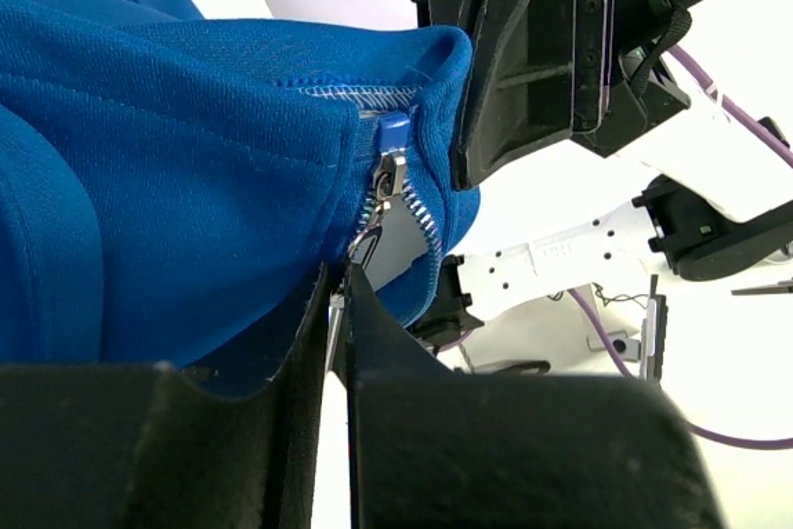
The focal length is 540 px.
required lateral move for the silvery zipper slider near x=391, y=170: Right.
